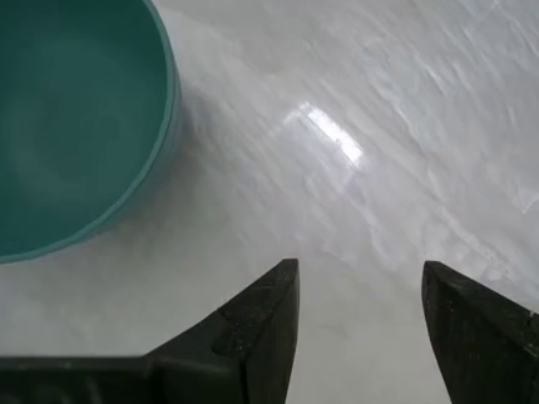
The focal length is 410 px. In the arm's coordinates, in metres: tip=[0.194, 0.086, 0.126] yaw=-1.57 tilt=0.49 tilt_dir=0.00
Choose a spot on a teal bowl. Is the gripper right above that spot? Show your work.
Teal bowl: pixel (50, 101)
Where the gripper would land: (341, 267)
Gap right in the image ≈ -0.180 m
Gap up in the image ≈ 0.100 m
Image right, in the arm's axes = (cos(yaw), sin(yaw)) = (cos(-1.57), sin(-1.57)) = (0.001, -1.000)
Image up, in the arm's axes = (-sin(yaw), cos(yaw)) = (1.000, 0.001)
Move = gap right × image right + gap up × image up = -0.180 × (0.001, -1.000) + 0.100 × (1.000, 0.001) = (0.100, 0.180) m
Goal = tip + move = (0.194, 0.086) + (0.100, 0.180) = (0.294, 0.266) m
Length of the move = √(0.100² + 0.180²) = 0.206 m
Lined up (within 0.02 m)? 0.206 ≥ 0.02, so no
